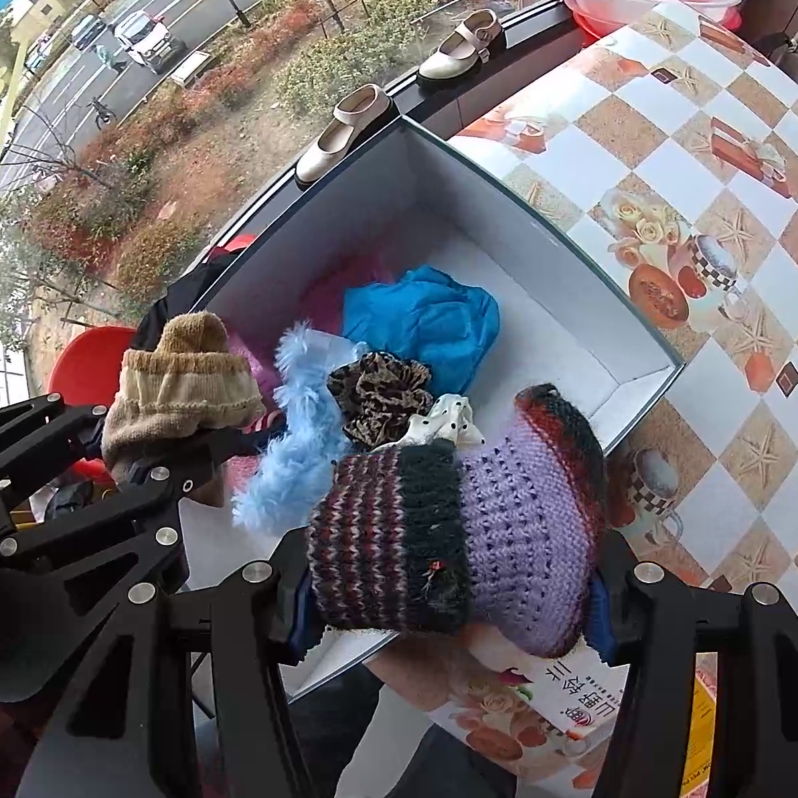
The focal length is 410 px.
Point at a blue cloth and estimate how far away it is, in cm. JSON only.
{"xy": [422, 323], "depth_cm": 22.5}
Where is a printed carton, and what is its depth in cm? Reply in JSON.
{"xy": [549, 710], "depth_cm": 18.7}
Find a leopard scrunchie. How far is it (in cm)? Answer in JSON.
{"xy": [375, 396], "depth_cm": 19.7}
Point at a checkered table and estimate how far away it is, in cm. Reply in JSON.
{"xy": [783, 263], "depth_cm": 25.7}
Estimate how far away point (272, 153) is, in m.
1.460
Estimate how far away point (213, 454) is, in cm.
13.5
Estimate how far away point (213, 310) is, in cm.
20.7
